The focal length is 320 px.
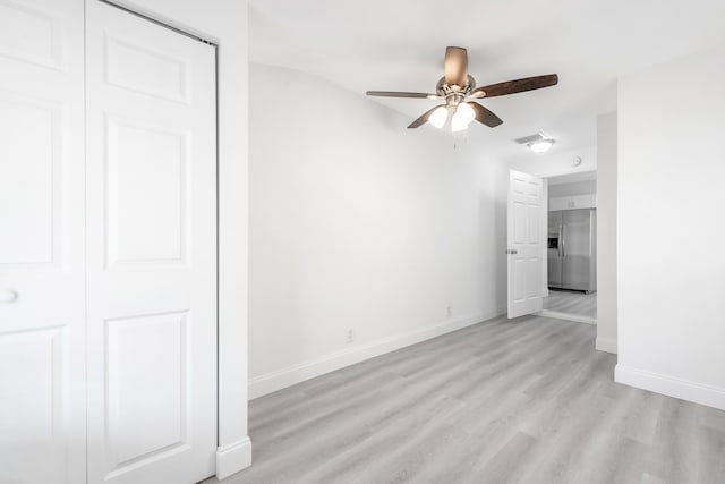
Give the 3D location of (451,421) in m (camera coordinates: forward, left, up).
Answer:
(2.11, -0.58, -1.16)

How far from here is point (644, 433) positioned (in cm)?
197

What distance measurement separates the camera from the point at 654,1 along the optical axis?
1.87 m

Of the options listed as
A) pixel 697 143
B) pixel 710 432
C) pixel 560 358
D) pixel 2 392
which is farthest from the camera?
pixel 560 358

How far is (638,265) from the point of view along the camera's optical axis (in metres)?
2.65

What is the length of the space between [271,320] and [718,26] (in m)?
3.67

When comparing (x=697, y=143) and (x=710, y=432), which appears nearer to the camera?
(x=710, y=432)

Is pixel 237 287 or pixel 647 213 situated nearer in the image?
pixel 237 287

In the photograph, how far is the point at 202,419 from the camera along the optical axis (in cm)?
157

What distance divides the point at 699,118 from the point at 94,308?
3919 mm

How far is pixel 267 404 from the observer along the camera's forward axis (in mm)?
2346

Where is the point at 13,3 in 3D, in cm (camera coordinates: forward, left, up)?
(117, 126, 86)

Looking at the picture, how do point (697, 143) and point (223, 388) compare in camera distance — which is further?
point (697, 143)

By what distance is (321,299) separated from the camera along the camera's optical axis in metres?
2.88

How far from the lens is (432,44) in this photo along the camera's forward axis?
7.57 ft

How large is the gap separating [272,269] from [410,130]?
228cm

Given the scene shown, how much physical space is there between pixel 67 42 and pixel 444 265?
3.82m

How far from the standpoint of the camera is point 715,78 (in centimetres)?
235

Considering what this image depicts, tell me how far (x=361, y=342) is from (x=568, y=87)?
304 cm

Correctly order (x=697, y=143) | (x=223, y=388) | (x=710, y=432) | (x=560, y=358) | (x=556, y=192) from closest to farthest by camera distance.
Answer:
(x=223, y=388) < (x=710, y=432) < (x=697, y=143) < (x=560, y=358) < (x=556, y=192)

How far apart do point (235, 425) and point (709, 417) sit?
119 inches

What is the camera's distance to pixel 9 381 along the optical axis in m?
1.16

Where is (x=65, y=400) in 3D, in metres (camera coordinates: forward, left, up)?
(1.26, 1.15, -0.62)
